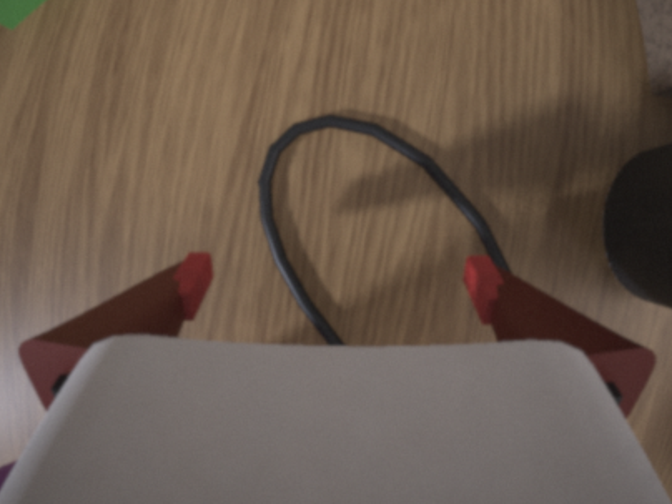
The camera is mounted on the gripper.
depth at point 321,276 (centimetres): 17
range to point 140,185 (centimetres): 18
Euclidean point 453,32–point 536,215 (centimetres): 8
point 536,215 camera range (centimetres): 16
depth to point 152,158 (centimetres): 18
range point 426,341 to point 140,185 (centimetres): 14
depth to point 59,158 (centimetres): 18
